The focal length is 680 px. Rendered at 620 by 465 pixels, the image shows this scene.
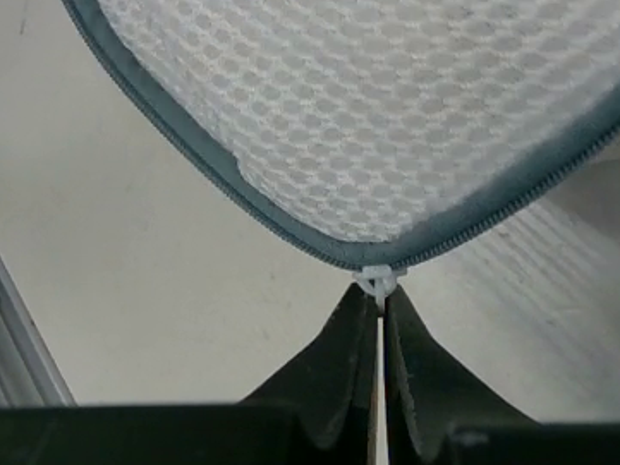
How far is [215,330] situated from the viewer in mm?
293

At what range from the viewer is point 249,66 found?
0.120m

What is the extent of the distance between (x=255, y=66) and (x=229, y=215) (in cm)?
17.1

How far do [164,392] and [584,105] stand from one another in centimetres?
25.7

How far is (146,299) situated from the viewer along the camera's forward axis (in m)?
0.326

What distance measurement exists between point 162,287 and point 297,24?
22.4 cm

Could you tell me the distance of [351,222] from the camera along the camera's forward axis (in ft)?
0.427

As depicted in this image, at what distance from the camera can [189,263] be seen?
30.5 centimetres

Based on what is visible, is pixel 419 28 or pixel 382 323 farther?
pixel 382 323

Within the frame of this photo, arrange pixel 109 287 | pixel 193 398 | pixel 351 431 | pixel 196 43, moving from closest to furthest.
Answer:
pixel 351 431 → pixel 196 43 → pixel 193 398 → pixel 109 287

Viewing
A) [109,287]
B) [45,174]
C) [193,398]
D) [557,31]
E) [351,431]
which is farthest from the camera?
[45,174]

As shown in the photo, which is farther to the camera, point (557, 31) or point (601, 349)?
point (601, 349)

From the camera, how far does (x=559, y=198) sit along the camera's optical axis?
7.58 inches

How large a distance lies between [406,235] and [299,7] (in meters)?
0.045

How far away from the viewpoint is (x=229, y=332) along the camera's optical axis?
287mm

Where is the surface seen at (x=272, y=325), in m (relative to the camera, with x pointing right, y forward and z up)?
(-0.015, 0.270, -0.036)

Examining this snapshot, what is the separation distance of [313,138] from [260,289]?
0.159 m

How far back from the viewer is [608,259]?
0.598 feet

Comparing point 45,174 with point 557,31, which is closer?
point 557,31

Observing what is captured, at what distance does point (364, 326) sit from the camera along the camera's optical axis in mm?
117

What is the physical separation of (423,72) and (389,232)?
0.108 feet

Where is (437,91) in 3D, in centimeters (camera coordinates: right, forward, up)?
(2.0, 10.8, 2.3)

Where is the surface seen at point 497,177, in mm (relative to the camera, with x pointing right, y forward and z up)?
(32, 113, 9)
